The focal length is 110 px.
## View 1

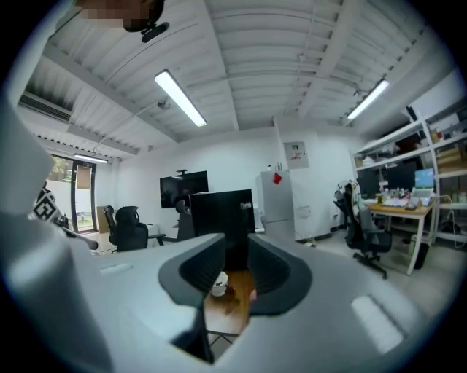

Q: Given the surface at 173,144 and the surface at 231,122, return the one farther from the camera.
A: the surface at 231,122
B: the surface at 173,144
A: B: the surface at 173,144
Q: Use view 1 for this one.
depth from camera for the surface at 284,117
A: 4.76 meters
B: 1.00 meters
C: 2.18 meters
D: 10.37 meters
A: C: 2.18 meters
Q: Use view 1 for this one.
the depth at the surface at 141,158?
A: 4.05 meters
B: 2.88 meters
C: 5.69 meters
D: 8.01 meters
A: B: 2.88 meters
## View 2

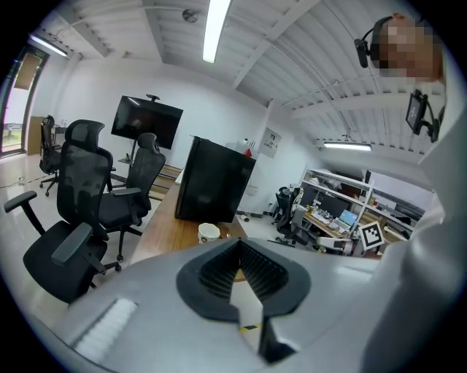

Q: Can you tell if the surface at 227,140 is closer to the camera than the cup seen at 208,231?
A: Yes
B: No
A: B: No
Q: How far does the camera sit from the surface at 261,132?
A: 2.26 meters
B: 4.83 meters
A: A: 2.26 meters
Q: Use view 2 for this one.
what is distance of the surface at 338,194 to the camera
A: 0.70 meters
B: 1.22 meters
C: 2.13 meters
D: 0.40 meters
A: C: 2.13 meters
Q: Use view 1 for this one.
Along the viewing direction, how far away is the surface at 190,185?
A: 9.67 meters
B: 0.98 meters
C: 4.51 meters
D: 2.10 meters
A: D: 2.10 meters
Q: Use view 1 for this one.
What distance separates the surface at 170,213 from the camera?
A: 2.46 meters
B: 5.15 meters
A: A: 2.46 meters
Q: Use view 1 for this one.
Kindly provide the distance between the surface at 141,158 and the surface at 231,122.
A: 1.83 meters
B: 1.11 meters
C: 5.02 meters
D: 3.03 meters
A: D: 3.03 meters
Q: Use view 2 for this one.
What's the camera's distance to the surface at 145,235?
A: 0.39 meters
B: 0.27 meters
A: A: 0.39 meters
